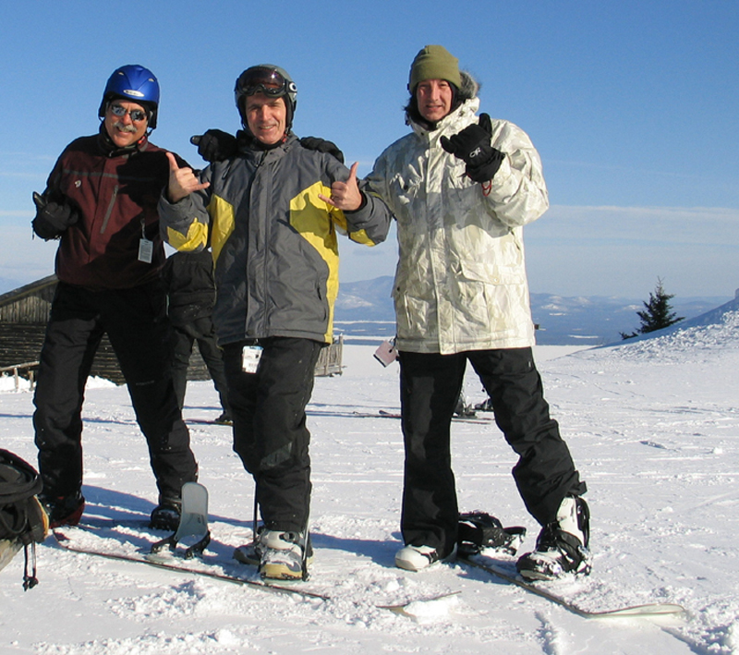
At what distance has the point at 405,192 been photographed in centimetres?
307

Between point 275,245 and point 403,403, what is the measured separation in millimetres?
811

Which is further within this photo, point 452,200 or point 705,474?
point 705,474

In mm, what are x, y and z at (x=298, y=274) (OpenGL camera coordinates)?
(-259, 193, -2844)

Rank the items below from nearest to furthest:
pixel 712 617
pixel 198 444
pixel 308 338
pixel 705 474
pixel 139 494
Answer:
1. pixel 712 617
2. pixel 308 338
3. pixel 139 494
4. pixel 705 474
5. pixel 198 444

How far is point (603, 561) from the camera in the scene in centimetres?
294

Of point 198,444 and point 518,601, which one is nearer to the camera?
point 518,601

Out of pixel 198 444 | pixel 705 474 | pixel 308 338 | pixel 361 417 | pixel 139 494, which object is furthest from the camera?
pixel 361 417

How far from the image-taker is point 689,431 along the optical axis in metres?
7.52

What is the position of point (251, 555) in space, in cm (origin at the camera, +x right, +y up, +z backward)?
(-43, -83, -283)

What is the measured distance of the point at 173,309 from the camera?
4.86 meters

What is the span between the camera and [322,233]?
2.92 meters

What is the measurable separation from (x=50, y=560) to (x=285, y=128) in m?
1.82

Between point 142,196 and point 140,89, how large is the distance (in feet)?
1.48

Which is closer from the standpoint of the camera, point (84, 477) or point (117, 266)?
point (117, 266)

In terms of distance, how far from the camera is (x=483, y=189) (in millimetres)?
2846

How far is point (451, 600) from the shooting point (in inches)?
95.0

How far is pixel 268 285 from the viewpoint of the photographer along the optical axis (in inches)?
111

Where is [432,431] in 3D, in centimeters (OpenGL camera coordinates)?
(25, -41, -304)

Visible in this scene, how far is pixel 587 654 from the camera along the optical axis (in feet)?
6.76

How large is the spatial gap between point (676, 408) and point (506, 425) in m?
7.60

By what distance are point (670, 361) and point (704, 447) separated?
9865mm

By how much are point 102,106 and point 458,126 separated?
1560 millimetres
